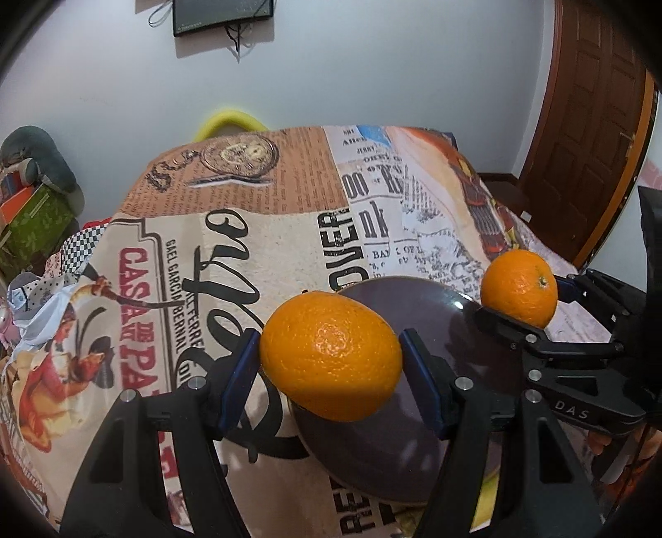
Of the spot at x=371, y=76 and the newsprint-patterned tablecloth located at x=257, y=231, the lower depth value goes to the newsprint-patterned tablecloth located at x=257, y=231.
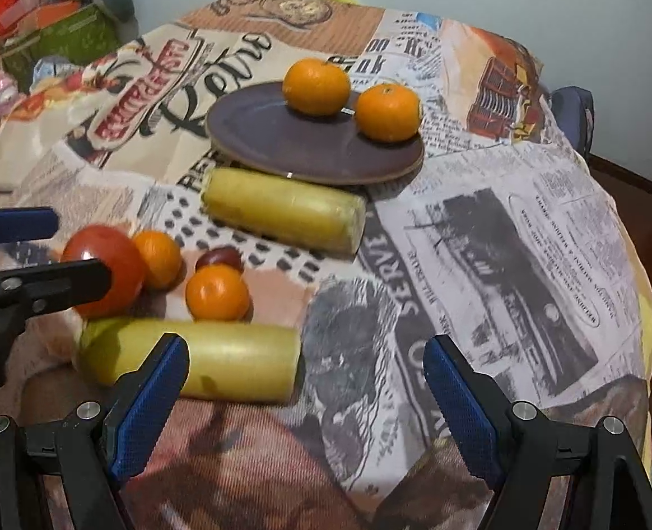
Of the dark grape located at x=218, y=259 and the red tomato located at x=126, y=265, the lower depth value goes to the red tomato.
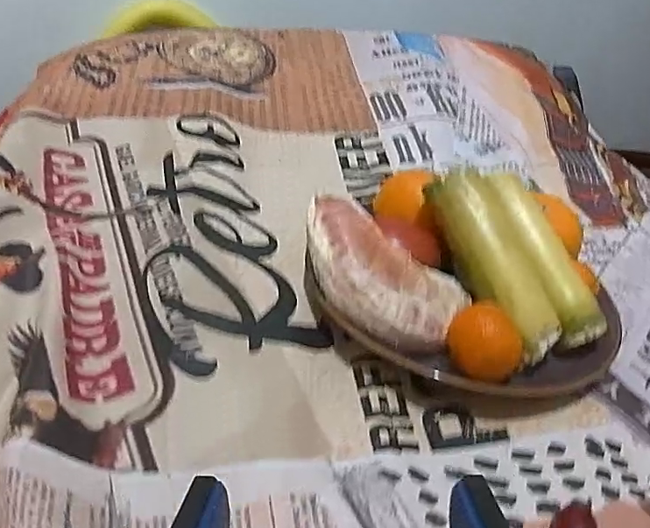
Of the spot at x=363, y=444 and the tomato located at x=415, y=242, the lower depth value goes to the spot at x=363, y=444.
